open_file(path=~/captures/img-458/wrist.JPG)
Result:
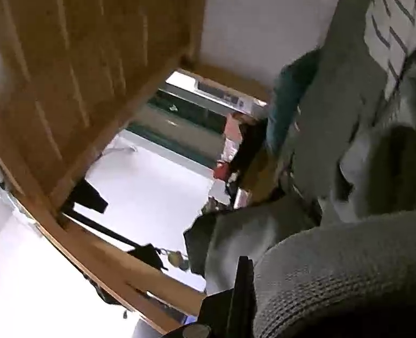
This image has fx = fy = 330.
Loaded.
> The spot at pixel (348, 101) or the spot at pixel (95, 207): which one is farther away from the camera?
the spot at pixel (95, 207)
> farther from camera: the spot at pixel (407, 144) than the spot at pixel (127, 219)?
no
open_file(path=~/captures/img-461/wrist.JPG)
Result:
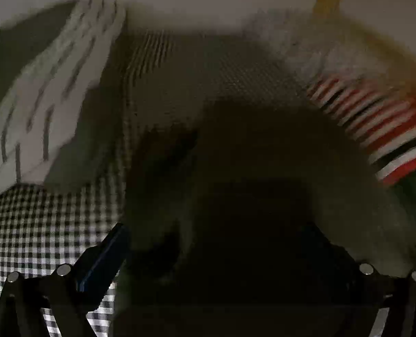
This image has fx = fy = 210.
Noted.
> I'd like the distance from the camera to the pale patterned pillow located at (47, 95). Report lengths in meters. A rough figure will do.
0.3 m
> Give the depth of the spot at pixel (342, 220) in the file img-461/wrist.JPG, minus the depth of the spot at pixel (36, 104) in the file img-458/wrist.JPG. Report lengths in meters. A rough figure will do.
-0.8 m
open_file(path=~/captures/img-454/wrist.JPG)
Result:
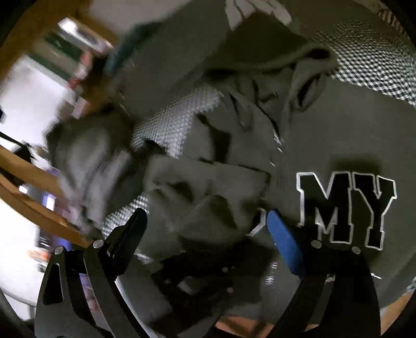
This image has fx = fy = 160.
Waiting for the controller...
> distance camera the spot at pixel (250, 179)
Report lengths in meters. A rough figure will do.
0.2 m
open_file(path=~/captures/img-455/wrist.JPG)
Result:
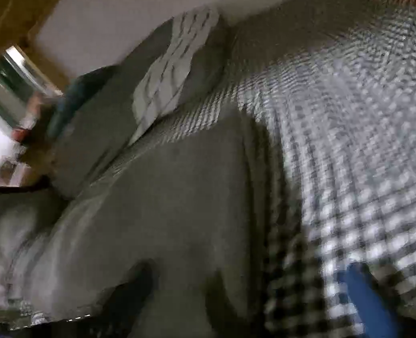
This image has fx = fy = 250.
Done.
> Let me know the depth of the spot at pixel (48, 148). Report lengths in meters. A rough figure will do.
1.2 m
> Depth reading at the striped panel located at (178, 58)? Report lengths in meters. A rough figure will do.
0.6 m
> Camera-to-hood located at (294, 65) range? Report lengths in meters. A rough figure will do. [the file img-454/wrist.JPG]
0.2 m
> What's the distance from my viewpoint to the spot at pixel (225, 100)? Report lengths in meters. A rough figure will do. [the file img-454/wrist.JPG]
0.3 m
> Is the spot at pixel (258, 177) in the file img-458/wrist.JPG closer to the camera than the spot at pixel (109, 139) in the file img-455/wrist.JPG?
no
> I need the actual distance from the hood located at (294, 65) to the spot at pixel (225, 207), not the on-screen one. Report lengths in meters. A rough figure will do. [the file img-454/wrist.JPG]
0.3 m
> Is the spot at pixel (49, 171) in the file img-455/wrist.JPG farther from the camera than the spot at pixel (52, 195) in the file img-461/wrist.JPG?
yes
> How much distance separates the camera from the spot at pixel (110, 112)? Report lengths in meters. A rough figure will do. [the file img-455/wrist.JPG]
0.7 m
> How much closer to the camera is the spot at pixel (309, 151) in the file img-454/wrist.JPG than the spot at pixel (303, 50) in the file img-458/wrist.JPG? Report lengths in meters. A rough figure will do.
1.3 m
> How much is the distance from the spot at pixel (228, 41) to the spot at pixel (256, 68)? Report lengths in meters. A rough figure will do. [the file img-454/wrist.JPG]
0.1 m
